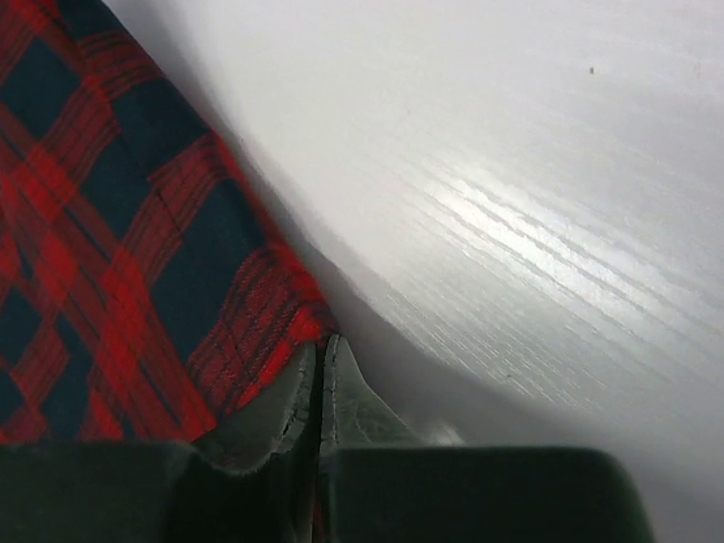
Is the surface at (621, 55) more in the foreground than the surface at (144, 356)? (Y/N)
Y
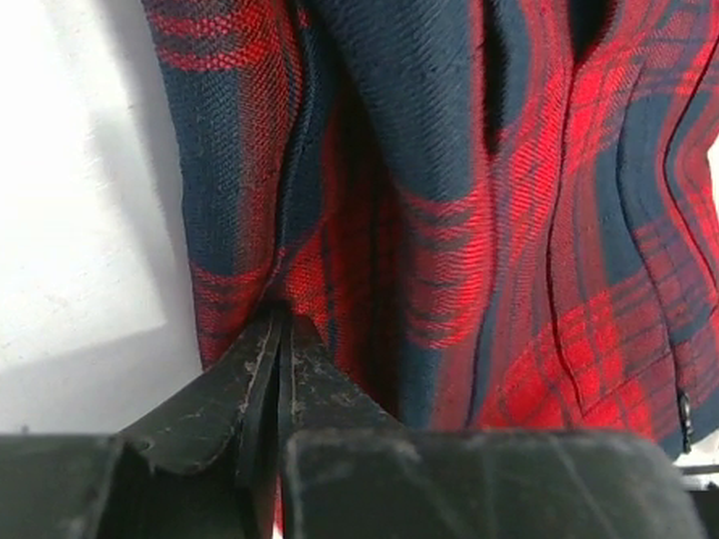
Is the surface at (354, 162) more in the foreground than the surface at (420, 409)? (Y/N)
Y
